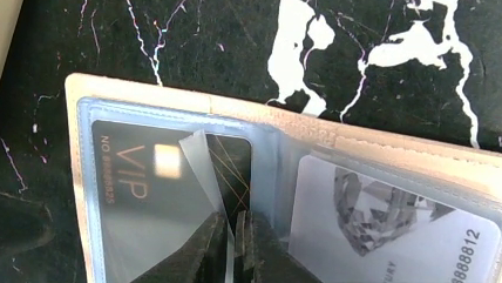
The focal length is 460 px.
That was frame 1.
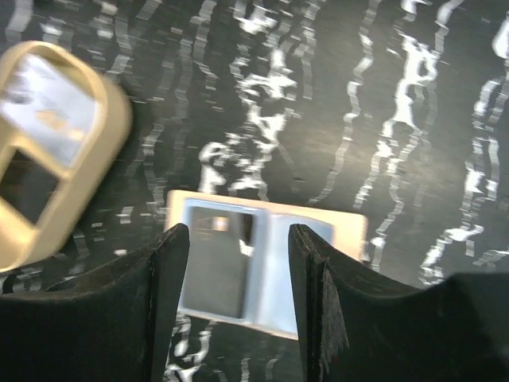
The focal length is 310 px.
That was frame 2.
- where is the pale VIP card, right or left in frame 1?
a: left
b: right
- b: right
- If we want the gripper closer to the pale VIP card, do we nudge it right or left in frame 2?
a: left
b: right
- a: left
